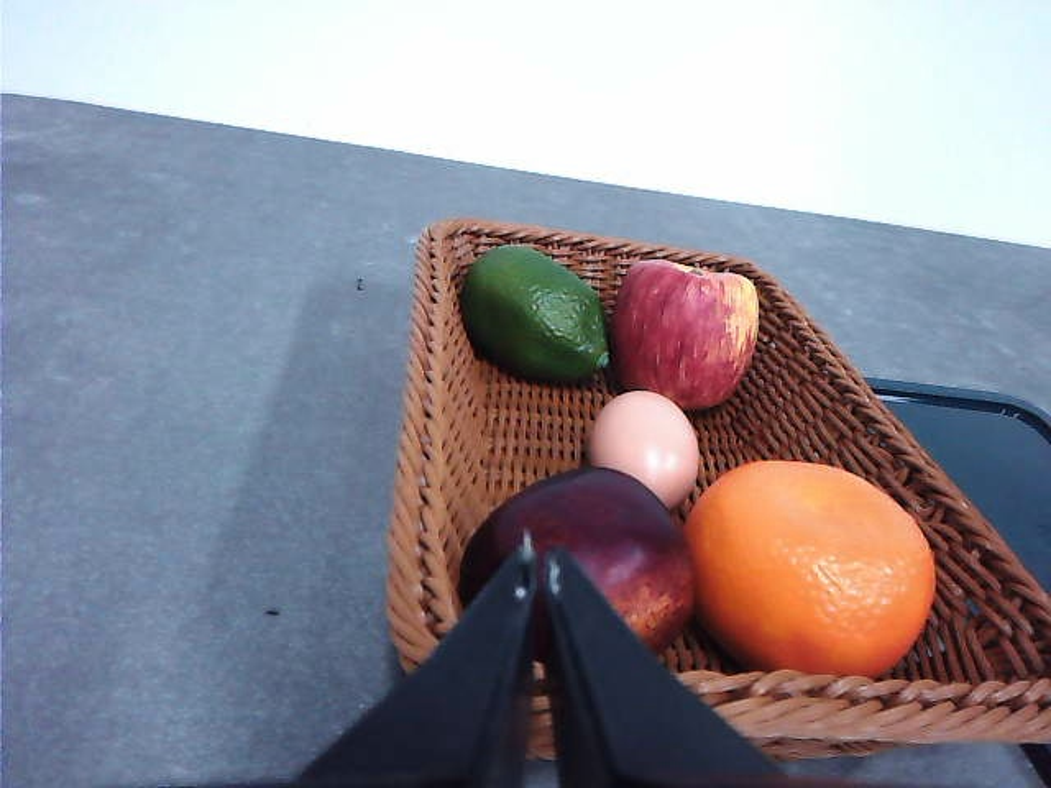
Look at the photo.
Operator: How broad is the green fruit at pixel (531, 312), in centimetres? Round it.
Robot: 6
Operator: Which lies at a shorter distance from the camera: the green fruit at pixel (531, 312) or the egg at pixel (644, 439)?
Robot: egg
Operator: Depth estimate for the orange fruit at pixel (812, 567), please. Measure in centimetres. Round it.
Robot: 21
